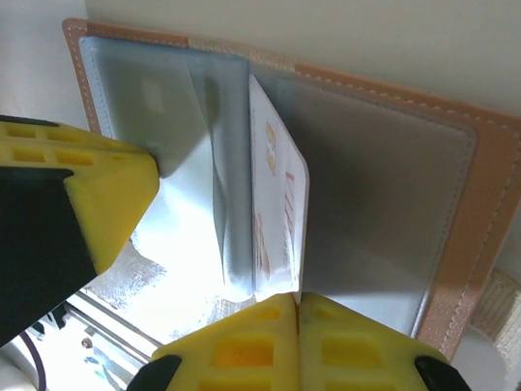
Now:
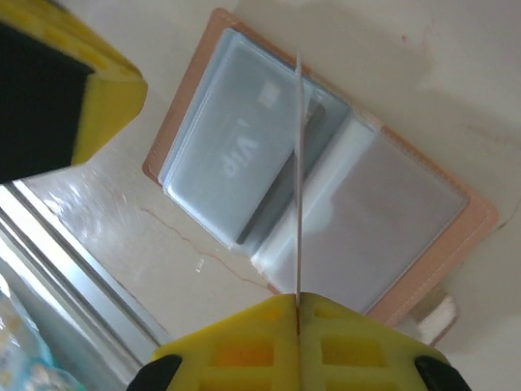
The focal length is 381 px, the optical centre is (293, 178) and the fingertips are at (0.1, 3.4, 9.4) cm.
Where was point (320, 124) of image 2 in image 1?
[223, 103]
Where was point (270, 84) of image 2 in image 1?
[146, 82]
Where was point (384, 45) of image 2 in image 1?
out of view
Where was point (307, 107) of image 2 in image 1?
[195, 91]
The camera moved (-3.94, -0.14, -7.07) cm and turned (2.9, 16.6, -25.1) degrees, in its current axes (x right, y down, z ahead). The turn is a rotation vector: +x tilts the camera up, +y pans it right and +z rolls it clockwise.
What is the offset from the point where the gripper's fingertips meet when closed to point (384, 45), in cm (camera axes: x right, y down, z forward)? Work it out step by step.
In image 1: out of view, so can't triangulate
Depth by eye ≈ 16.3 cm
Right of the camera = (x − centre x) × depth / focal length = (384 − 293) × 16.3 / 381 = 3.9 cm
Down from the camera = (y − centre y) × depth / focal length = (45 − 178) × 16.3 / 381 = -5.7 cm
From the fingertips = (right, down, depth) − fingertips = (3.9, -5.7, 16.3) − (0.1, 3.4, 9.4) = (3.8, -9.1, 6.9) cm
Between the fingers? no
